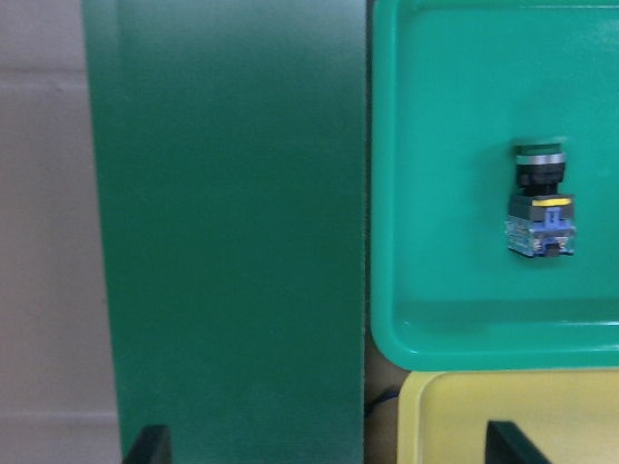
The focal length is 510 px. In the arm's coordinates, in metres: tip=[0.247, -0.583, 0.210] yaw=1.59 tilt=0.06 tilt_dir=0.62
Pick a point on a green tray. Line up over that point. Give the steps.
Green tray: at (487, 65)
Where the gripper would land: (301, 316)
Error right in the image: about 0.130 m
Error up in the image: about 0.153 m
Image right, in the arm's axes = (cos(yaw), sin(yaw)) = (cos(1.59), sin(1.59)) = (-0.019, 1.000)
Image up, in the arm's axes = (-sin(yaw), cos(yaw)) = (-1.000, -0.019)
Move = error right * image right + error up * image up = 0.130 * (-0.019, 1.000) + 0.153 * (-1.000, -0.019) = (-0.155, 0.127) m
New position = tip + move = (0.247, -0.583) + (-0.155, 0.127) = (0.092, -0.456) m
Length of the move = sqrt((-0.155)^2 + 0.127^2) = 0.200 m
Lined up before the move (within 0.02 m)? 0.200 >= 0.02, so no
